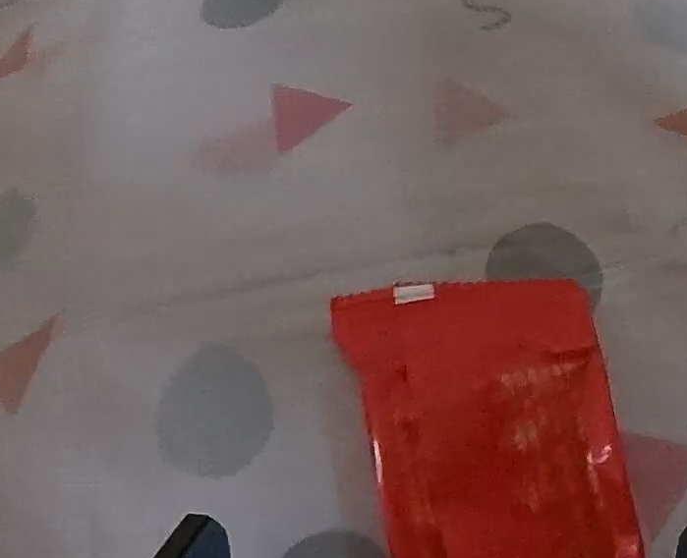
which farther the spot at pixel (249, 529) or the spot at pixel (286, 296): the spot at pixel (286, 296)
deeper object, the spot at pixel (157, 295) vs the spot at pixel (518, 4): the spot at pixel (518, 4)
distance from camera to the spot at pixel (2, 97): 19.8 centimeters
